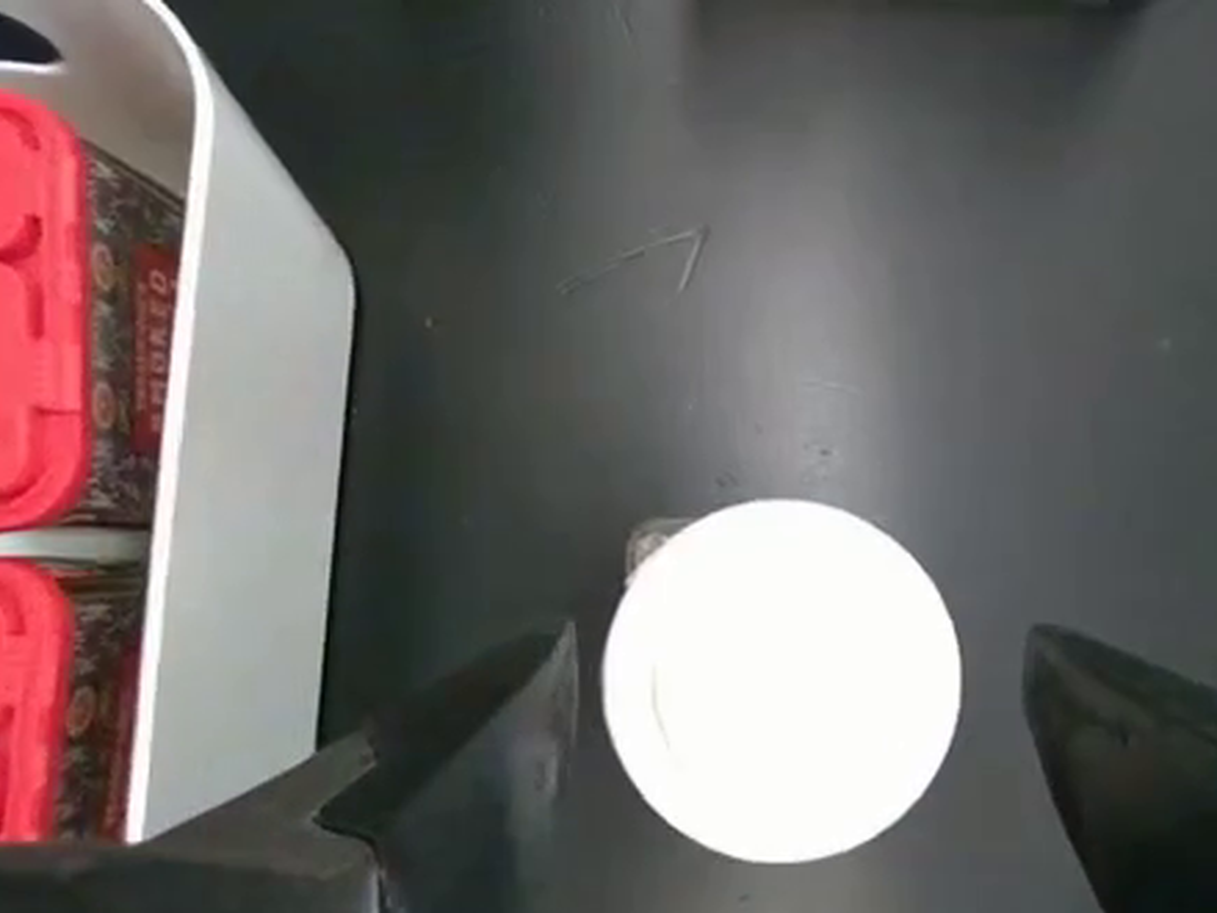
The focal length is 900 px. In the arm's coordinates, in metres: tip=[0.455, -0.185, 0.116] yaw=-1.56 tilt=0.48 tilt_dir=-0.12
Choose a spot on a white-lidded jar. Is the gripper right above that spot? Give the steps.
White-lidded jar: at (778, 679)
Spot straight below the gripper: (799, 653)
Error right in the picture ~ -0.002 m
Error up in the picture ~ -0.003 m
Picture right, in the arm's axes = (cos(yaw), sin(yaw)) = (cos(-1.56), sin(-1.56)) = (0.011, -1.000)
Picture up, in the arm's axes = (-sin(yaw), cos(yaw)) = (1.000, 0.011)
Move = error right * picture right + error up * picture up = -0.002 * (0.011, -1.000) + (-0.003) * (1.000, 0.011) = (-0.003, 0.002) m
Target = tip + move = (0.455, -0.185) + (-0.003, 0.002) = (0.452, -0.183) m
Distance to move = sqrt((-0.003)**2 + 0.002**2) = 0.004 m
Lined up (within 0.02 m)? 0.004 < 0.02, so yes
